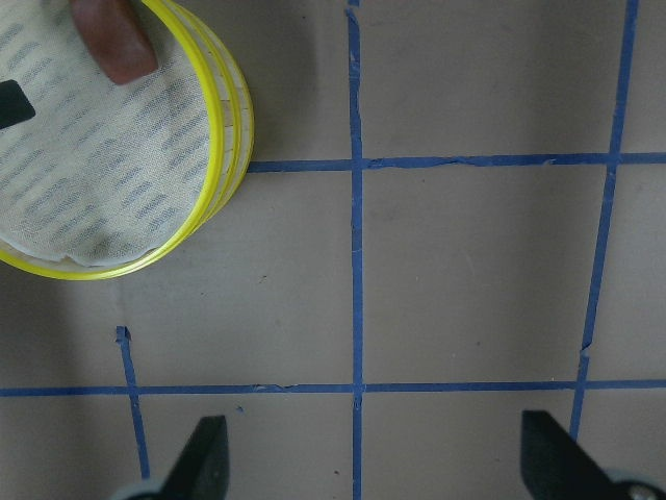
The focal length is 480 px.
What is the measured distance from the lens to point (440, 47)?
41.9 centimetres

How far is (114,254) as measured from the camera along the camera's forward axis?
38.3 cm

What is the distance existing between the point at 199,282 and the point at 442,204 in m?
0.25

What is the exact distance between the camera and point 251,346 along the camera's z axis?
1.664 feet

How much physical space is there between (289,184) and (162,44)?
0.16 metres

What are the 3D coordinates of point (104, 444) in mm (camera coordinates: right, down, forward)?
(-262, 221, 548)

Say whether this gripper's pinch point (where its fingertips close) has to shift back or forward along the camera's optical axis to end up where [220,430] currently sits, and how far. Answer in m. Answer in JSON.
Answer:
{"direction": "back", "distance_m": 0.023}

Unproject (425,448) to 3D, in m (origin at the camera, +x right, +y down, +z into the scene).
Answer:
(0.100, 0.221, 0.539)

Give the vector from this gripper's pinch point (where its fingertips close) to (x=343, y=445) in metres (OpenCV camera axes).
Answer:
(-0.002, 0.160, 0.380)

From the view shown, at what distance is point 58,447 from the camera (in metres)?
0.55

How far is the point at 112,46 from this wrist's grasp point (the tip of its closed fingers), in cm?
31.2

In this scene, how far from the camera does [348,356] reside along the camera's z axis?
20.00 inches

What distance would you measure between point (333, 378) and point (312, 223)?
6.73 inches

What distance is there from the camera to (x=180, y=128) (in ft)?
1.17

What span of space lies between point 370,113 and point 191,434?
1.298 ft

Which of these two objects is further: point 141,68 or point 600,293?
point 600,293

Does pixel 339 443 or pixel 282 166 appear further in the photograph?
pixel 339 443

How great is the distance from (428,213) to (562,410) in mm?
268

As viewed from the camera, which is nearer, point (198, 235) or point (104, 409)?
point (198, 235)

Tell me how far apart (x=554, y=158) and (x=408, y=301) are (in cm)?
19.1

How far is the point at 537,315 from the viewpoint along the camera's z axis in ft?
1.61

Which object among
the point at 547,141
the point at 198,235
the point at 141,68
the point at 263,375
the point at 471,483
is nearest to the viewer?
the point at 141,68

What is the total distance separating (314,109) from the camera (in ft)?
1.43

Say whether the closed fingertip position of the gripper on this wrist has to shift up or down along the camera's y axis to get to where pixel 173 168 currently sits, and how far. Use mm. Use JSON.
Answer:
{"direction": "up", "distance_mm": 119}

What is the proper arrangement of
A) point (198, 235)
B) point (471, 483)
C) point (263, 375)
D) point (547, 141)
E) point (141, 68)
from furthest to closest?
point (471, 483)
point (263, 375)
point (198, 235)
point (547, 141)
point (141, 68)

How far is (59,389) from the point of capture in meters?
0.53

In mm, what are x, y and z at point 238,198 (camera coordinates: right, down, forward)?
(-92, -49, 462)
